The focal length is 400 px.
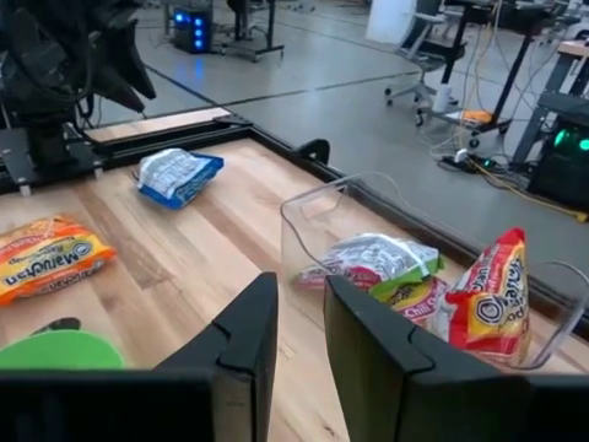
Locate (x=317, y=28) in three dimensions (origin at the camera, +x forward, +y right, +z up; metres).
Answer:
(6.050, 0.332, 2.892)

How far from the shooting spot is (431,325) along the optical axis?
1.179 ft

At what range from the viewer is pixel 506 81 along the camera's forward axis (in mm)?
3309

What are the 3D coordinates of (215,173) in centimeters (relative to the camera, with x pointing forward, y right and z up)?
(62.8, -12.6, 7.5)

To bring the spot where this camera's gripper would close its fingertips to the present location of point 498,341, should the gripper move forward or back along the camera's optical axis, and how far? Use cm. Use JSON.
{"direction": "forward", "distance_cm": 21.4}

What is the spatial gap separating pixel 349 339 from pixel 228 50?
215.51 inches

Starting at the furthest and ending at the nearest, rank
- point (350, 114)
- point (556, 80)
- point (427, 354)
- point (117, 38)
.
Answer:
1. point (350, 114)
2. point (556, 80)
3. point (117, 38)
4. point (427, 354)

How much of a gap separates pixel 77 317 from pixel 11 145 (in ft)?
1.318

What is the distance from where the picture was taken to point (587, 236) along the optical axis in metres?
2.369

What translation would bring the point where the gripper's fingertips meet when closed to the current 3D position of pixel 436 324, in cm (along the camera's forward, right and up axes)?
(23.5, 11.6, -6.8)

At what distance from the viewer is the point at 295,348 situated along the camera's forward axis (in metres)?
0.394

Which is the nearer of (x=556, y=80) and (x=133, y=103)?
(x=133, y=103)

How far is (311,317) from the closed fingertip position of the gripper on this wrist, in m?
0.330

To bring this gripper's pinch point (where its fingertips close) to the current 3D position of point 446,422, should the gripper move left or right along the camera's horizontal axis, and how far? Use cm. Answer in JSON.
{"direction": "right", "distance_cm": 1.6}

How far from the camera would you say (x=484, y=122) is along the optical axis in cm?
328.3

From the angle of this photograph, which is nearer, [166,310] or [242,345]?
[242,345]

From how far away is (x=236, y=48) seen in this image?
502.7cm

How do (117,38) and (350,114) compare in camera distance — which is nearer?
(117,38)

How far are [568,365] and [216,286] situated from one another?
374mm

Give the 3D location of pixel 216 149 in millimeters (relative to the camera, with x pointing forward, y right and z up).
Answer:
(751, -149, 136)

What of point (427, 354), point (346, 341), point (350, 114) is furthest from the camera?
point (350, 114)

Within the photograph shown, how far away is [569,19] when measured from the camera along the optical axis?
2769mm

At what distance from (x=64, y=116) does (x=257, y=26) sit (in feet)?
18.450

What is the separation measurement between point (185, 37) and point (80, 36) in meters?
5.265

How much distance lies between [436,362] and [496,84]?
13.610 ft

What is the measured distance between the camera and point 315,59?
5.154 meters

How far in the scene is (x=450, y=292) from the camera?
1.087 ft
